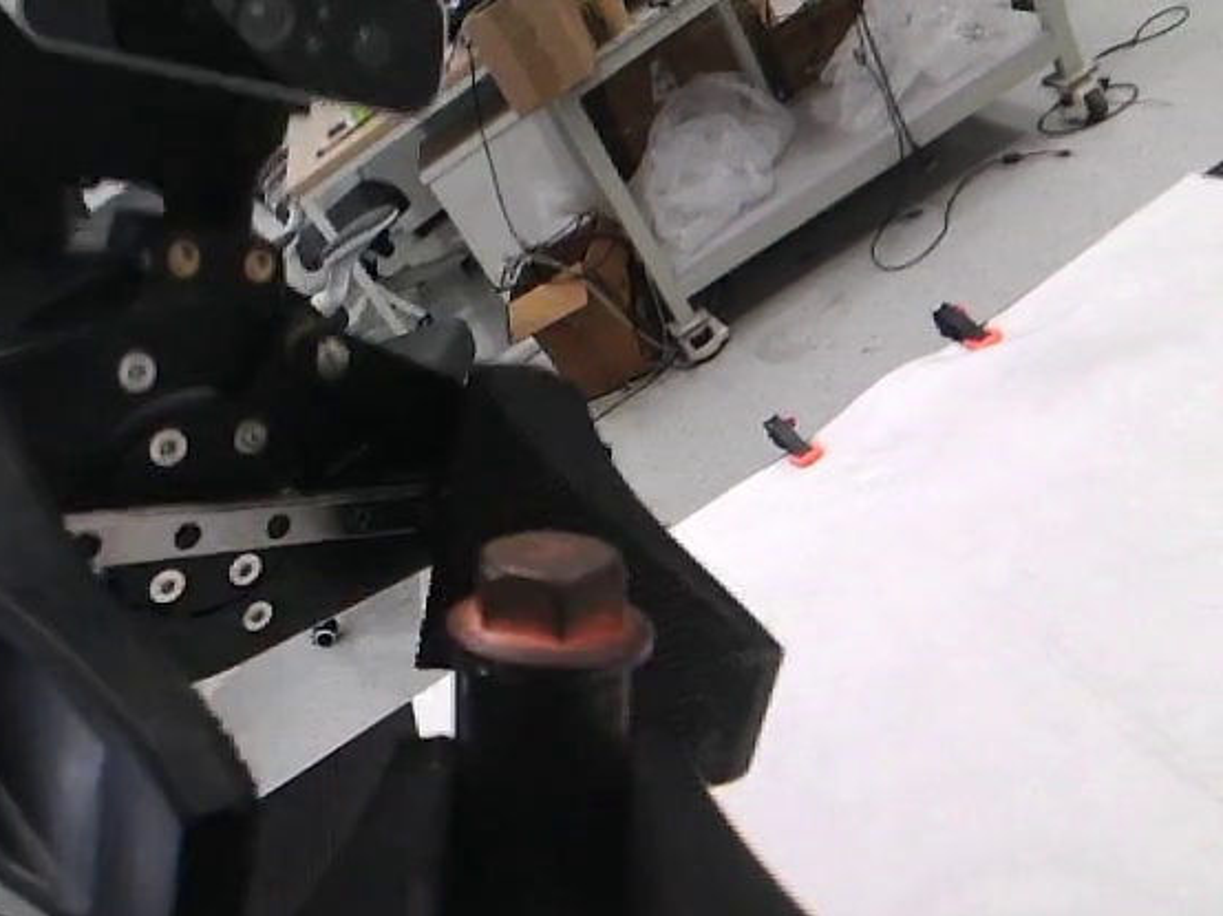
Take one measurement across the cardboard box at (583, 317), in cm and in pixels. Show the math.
Physical size ≈ 29.3 cm
Edge pixels: (560, 274), (620, 384)
Apparent size = √((620 − 560)² + (384 − 274)²) = 125 px
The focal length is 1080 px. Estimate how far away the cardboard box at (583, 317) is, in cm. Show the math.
Distance from the camera = focal length × physical size ÷ apparent size = 1080 × 29.3 ÷ 125 = 253.2 cm
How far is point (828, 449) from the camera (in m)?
0.678
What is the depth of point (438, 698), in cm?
70.4
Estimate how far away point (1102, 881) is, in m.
0.393
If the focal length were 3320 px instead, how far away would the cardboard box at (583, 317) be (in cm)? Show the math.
Distance from the camera = focal length × physical size ÷ apparent size = 3320 × 29.3 ÷ 125 = 778.2 cm
